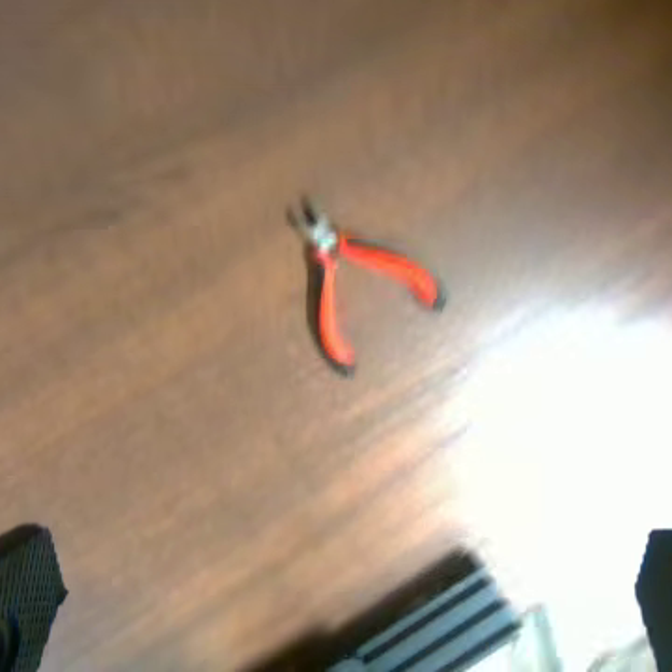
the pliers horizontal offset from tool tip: 7 mm to the left
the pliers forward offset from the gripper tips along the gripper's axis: 299 mm
